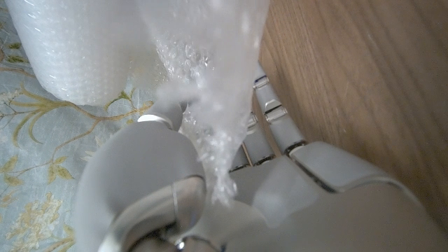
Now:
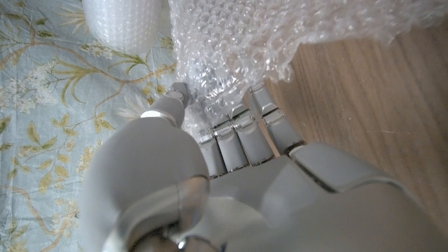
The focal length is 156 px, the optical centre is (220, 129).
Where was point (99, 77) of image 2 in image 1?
[69, 112]
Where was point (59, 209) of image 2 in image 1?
out of view
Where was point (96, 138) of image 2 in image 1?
[47, 190]
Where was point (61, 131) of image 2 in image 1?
[2, 178]
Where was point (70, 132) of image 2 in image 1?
[13, 181]
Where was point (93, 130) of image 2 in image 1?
[45, 179]
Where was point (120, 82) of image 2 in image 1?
[94, 119]
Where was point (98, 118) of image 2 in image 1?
[55, 164]
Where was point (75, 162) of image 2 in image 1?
[9, 224]
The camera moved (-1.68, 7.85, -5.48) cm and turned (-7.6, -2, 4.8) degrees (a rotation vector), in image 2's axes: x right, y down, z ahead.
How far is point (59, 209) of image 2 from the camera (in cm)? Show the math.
Match in image 1: out of view, so can't triangulate
Estimated depth ≈ 34.9 cm
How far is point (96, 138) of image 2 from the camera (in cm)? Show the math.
Match in image 1: (47, 190)
Lens distortion: small, but non-square pixels can throw off triangulation
Estimated depth ≈ 40.1 cm
